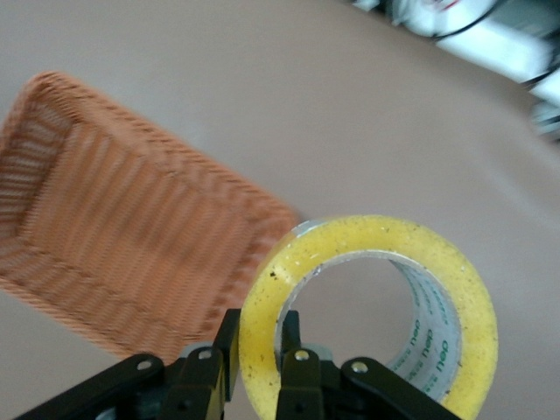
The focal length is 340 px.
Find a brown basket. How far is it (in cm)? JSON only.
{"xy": [133, 238], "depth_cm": 43.2}
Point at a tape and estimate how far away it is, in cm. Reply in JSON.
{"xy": [448, 358], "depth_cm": 15.2}
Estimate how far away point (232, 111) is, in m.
0.433
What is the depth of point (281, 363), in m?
0.143
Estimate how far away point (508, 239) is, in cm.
44.6
